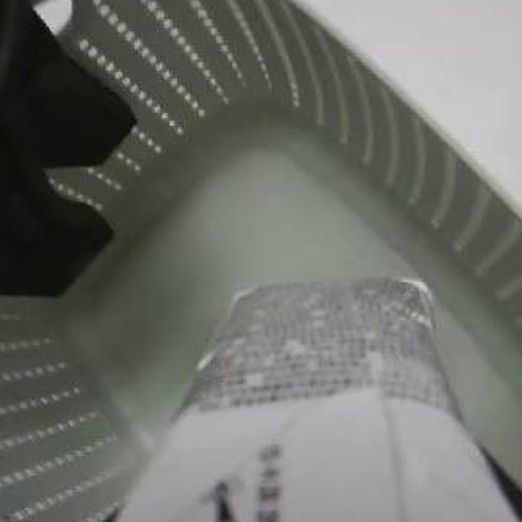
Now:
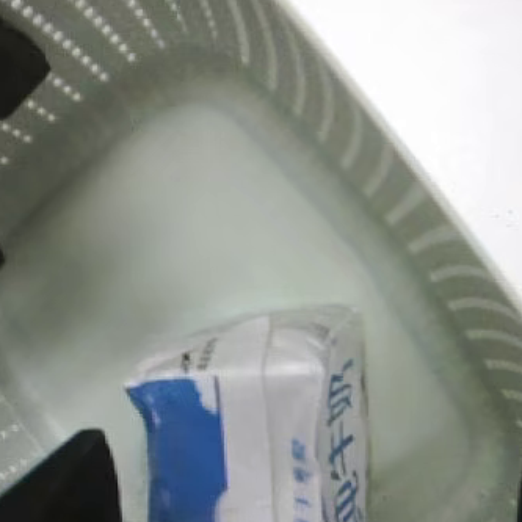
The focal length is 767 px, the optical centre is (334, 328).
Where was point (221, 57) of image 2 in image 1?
[276, 105]
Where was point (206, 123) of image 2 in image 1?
[265, 160]
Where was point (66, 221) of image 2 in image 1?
[150, 258]
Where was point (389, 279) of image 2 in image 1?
[441, 281]
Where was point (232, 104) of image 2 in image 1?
[287, 141]
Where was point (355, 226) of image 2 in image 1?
[405, 236]
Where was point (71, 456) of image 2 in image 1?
on the gripper
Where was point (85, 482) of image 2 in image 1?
on the gripper
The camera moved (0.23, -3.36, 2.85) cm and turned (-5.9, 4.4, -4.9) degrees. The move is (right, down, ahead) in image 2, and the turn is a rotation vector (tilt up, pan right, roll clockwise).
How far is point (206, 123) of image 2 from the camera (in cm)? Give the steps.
In image 1: (265, 160)
Lens distortion: small
Without the rotation = (265, 160) rotated by (5.9, -4.4, 4.9) degrees = (221, 65)
Parallax in y = 65 - 123 = -58 px
Pixels from centre = 65 - 328 = -263 px
Depth = (focal length * move down - pixels from centre * move ahead) / parallax = (767 * (-3.36) - (-263) * 2.85) / (-58) = (-2577.12 - (-749.55)) / (-58) = -1827.57 / (-58) = 31.5 cm
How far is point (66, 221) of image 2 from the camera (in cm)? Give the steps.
In image 1: (150, 258)
Lens distortion: small
Without the rotation = (150, 258) rotated by (5.9, -4.4, 4.9) degrees = (93, 156)
Parallax in y = 156 - 221 = -65 px
Pixels from centre = 156 - 328 = -172 px
Depth = (focal length * move down - pixels from centre * move ahead) / parallax = (767 * (-3.36) - (-172) * 2.85) / (-65) = (-2577.12 - (-490.2)) / (-65) = -2086.92 / (-65) = 32.1 cm
